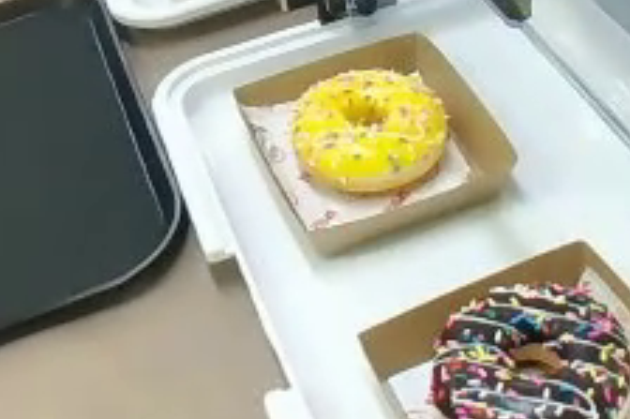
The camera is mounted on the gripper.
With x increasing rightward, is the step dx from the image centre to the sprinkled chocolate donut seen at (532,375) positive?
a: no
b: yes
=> b: yes
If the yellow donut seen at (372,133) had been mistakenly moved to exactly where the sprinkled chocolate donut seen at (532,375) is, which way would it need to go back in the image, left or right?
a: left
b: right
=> a: left
